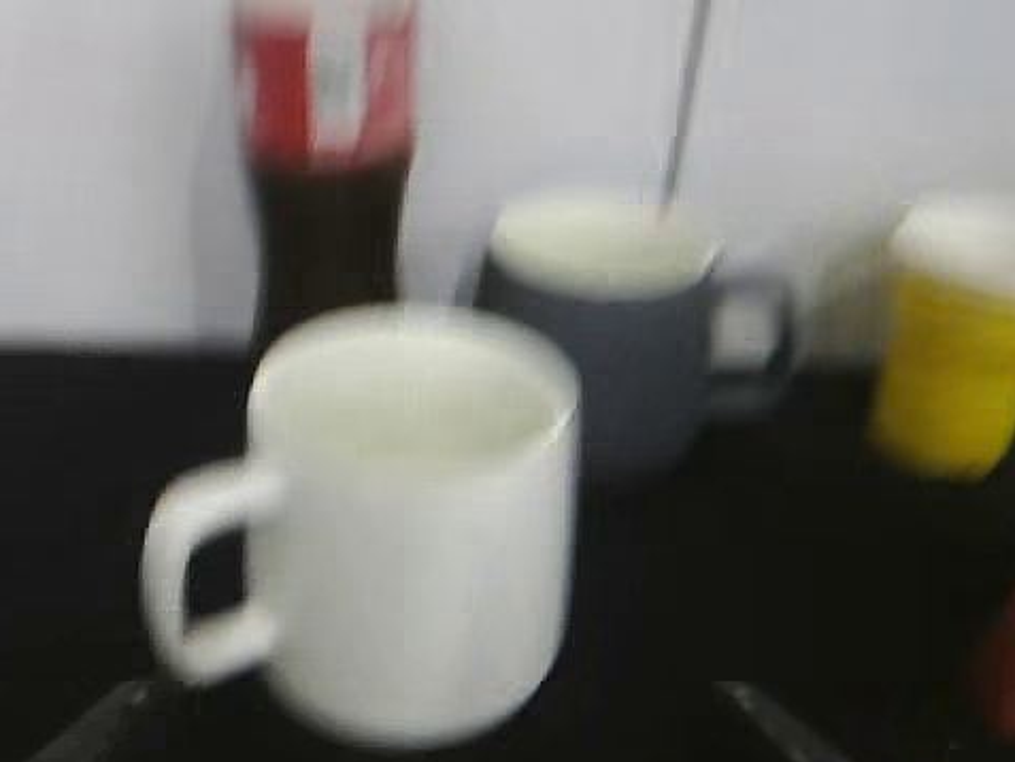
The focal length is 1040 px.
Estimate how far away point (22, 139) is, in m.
0.391
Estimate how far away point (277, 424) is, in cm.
23.3
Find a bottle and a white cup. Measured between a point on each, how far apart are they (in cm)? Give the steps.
Bottle: at (326, 64), depth ≈ 31.4 cm
White cup: at (401, 490), depth ≈ 21.2 cm
Gap in the image plane ≈ 12.8 cm
Depth gap = 31.4 - 21.2 = 10.2 cm
Distance = √(gap in the image plane² + depth gap²) = √(12.8² + 10.2²) = 16.4 cm
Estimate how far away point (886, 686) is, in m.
0.276
